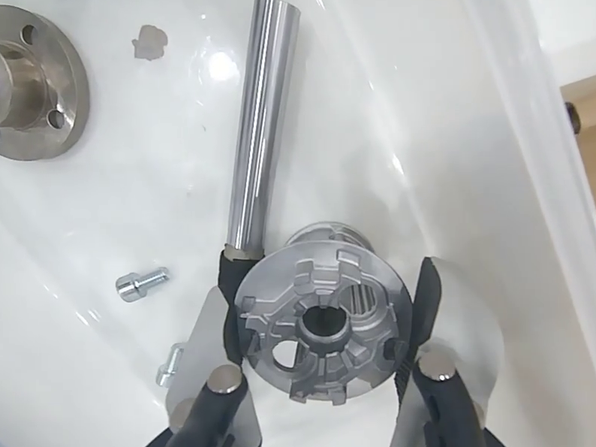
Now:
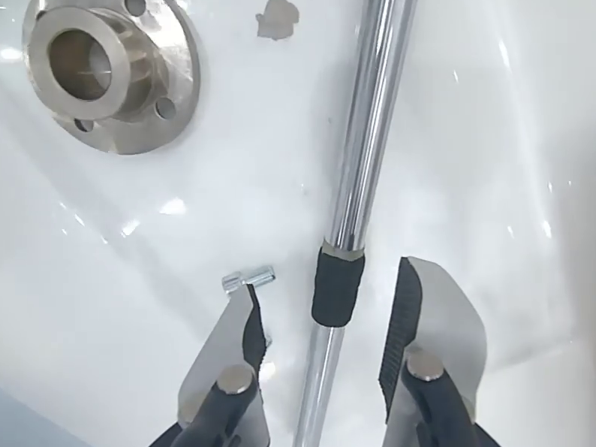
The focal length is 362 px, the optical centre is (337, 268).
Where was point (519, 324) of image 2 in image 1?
hidden
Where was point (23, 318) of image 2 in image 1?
out of view
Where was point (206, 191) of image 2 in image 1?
[102, 196]
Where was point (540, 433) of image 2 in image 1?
out of view
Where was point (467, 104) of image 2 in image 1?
[328, 109]
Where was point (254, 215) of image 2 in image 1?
[146, 219]
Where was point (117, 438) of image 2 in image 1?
out of view
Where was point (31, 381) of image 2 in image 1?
out of view
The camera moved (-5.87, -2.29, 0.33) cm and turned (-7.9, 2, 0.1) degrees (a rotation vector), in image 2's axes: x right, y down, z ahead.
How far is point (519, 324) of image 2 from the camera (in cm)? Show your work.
Match in image 1: hidden, so can't triangulate
Depth ≈ 18.8 cm
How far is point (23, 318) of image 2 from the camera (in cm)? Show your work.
Match in image 1: out of view, so can't triangulate
Depth ≈ 17.8 cm
